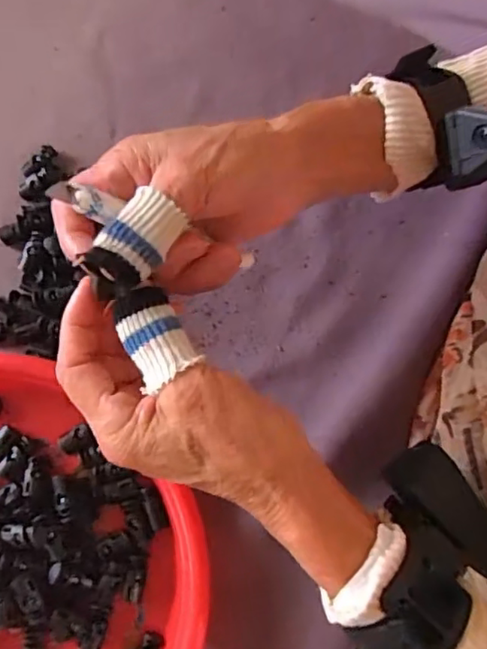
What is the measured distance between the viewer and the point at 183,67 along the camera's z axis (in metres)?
0.42

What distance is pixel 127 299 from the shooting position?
0.814ft

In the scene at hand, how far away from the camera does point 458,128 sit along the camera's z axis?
280 millimetres

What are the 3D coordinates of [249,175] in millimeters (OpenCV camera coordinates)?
(2, -67, 262)

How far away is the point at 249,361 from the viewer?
1.265ft

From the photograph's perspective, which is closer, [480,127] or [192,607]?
[480,127]

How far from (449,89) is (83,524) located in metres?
0.32

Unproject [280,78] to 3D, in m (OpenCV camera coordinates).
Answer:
(0.026, -0.179, 0.422)

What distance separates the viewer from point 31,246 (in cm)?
37.3

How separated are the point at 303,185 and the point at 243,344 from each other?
13.0 cm

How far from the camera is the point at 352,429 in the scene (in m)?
0.37

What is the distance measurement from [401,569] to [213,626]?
154mm

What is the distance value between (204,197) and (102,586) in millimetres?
235

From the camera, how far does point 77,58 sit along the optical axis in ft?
1.37

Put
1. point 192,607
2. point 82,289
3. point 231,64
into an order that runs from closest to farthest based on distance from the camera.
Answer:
point 82,289 → point 192,607 → point 231,64

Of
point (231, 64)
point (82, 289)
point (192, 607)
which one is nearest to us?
point (82, 289)

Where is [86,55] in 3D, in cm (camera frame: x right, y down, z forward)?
(-11.5, -19.7, 41.7)

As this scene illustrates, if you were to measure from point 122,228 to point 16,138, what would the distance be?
21.6 cm

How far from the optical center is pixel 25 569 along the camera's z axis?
34.3cm

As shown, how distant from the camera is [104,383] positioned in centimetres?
25.8

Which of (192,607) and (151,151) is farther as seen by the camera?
(192,607)

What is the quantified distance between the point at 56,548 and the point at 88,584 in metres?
0.03
